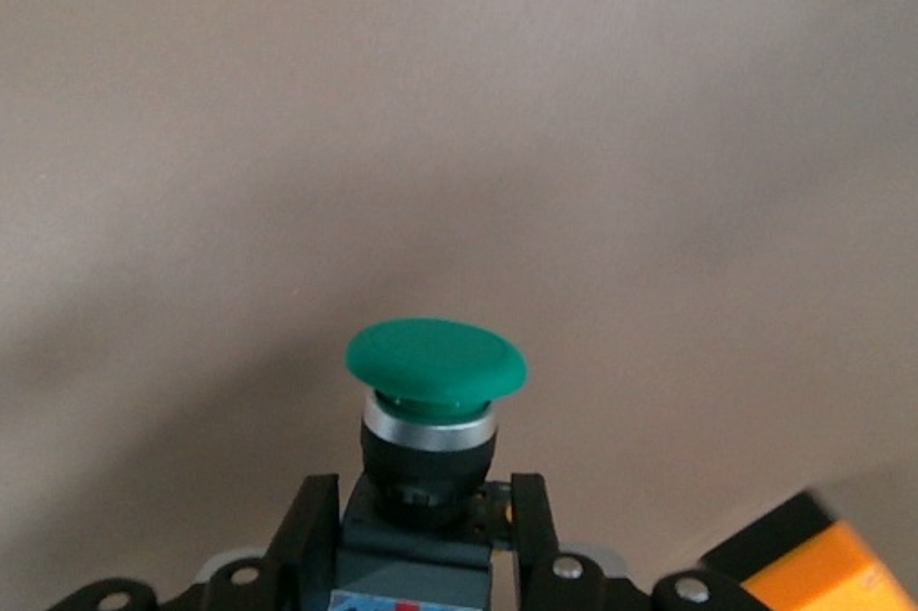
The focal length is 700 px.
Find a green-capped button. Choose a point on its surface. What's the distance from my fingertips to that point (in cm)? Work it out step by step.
Where the fingertips would meet: at (422, 510), depth ≈ 16.4 cm
Green-capped button: at (434, 363), depth ≈ 13.9 cm
Ahead = object depth - fingertip depth = 13.9 - 16.4 = -2.5 cm
Right of the fingertips ≈ 0.4 cm
Down from the fingertips ≈ -3.8 cm
Total distance = sqrt(ahead^2 + right^2 + down^2) = sqrt((-2.5)^2 + 0.4^2 + (-3.8)^2) = 4.6 cm
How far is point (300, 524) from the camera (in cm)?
13.5
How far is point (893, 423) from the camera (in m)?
0.357
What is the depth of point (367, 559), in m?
0.141
